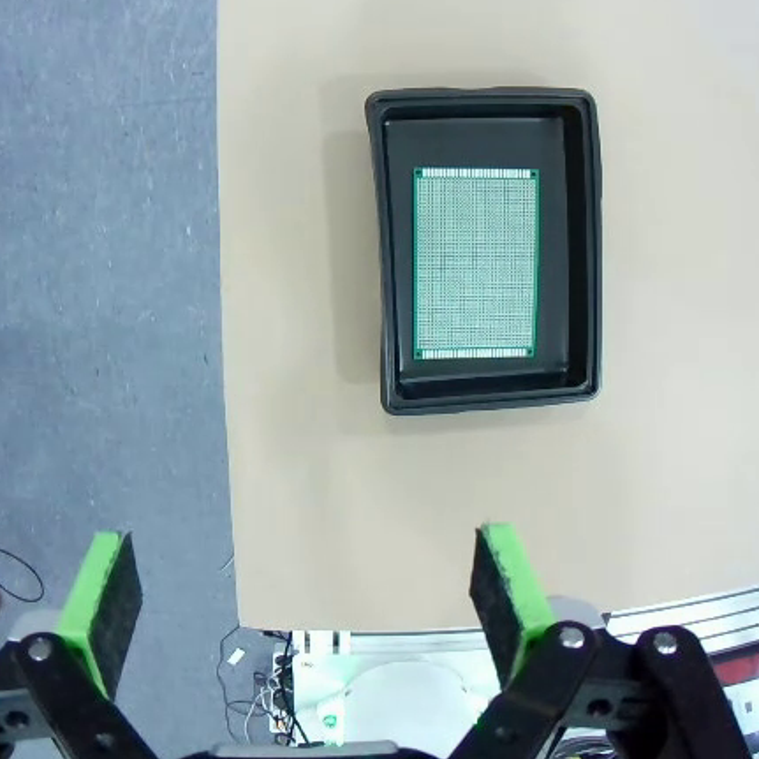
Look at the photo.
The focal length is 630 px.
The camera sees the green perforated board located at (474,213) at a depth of 0.38 m.
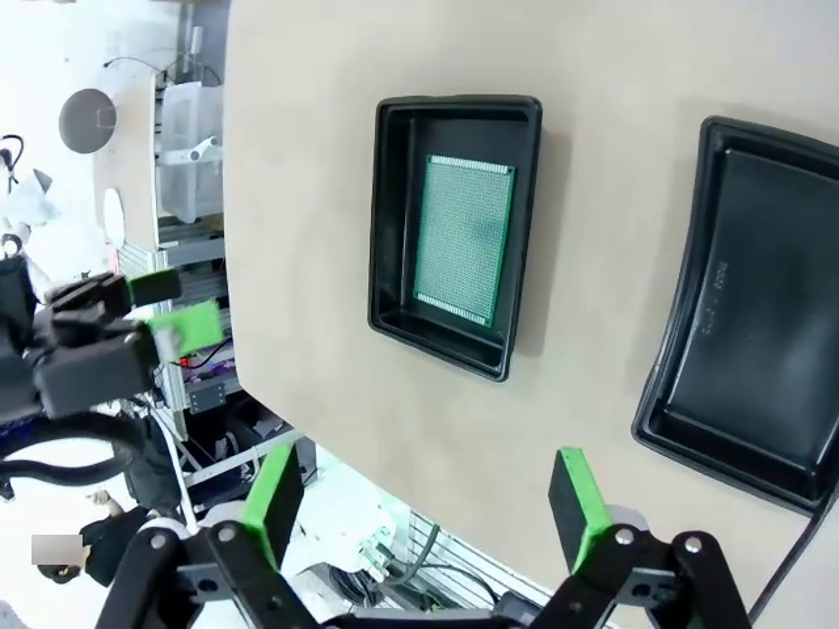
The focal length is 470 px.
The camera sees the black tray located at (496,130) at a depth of 0.31 m.
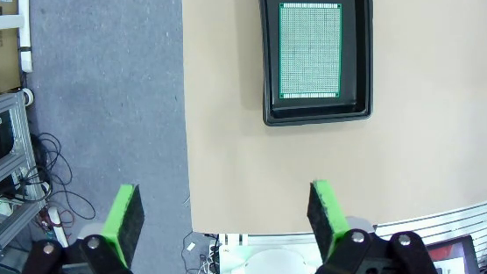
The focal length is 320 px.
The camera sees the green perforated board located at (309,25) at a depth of 0.38 m.
